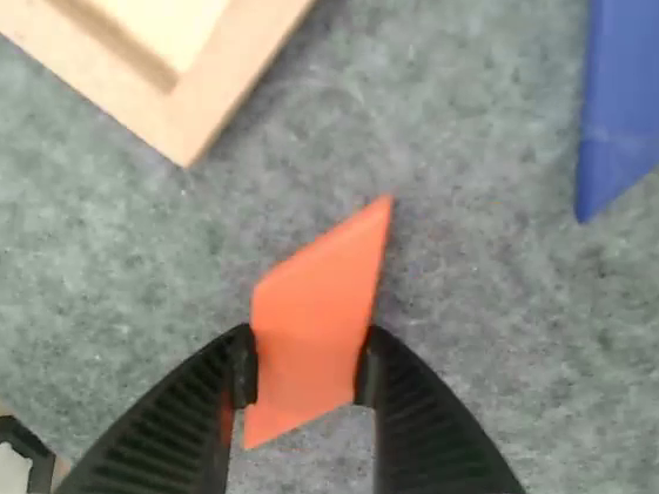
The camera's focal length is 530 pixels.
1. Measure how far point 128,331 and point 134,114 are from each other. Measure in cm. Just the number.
5.7
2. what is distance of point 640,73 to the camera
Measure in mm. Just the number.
88
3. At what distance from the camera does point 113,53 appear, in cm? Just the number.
9.3
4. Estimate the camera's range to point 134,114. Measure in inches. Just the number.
3.8
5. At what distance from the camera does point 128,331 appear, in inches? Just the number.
5.1
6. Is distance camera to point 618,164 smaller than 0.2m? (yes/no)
Yes
